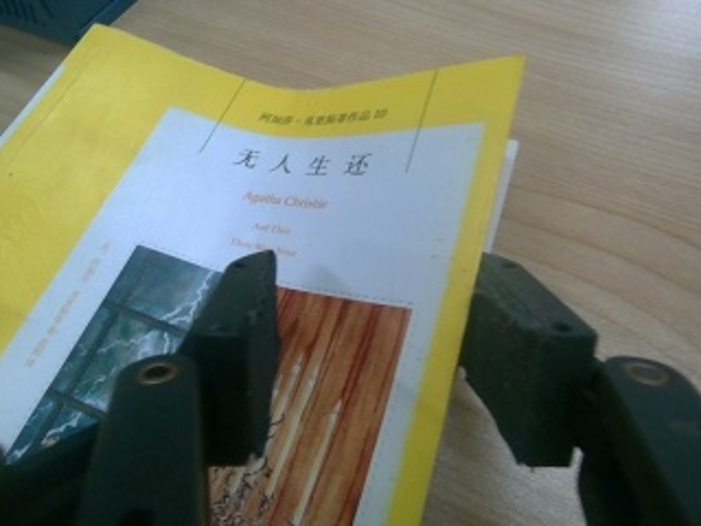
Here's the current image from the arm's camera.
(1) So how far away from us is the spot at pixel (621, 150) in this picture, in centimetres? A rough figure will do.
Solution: 15 centimetres
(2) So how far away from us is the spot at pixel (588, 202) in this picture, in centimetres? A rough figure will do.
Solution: 14 centimetres
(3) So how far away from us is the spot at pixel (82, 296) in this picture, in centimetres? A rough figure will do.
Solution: 13 centimetres
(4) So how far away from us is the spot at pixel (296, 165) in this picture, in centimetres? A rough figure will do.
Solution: 15 centimetres
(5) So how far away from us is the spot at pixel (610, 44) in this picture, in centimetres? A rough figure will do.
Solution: 18 centimetres
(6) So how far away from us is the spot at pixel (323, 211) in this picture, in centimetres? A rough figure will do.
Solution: 13 centimetres
